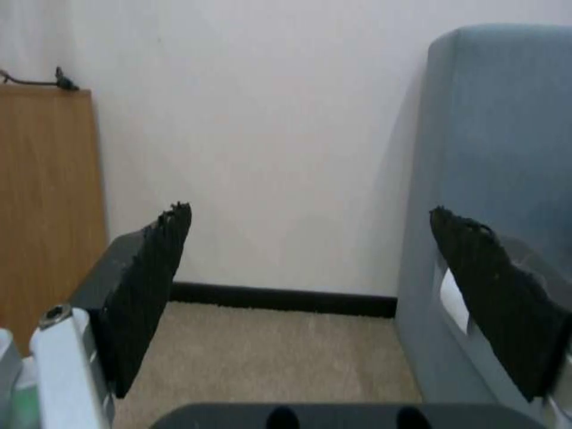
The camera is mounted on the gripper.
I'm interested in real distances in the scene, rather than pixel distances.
dist the spot at (9, 214) to the spot at (169, 389) - 39 cm
dist the spot at (231, 347) to the spot at (431, 36) - 75 cm
the spot at (9, 214) z distance from camera - 53 cm
closer to viewer the spot at (220, 233) vs the spot at (157, 235) - The spot at (157, 235)
depth excess of the spot at (231, 347) over the spot at (169, 389) - 11 cm
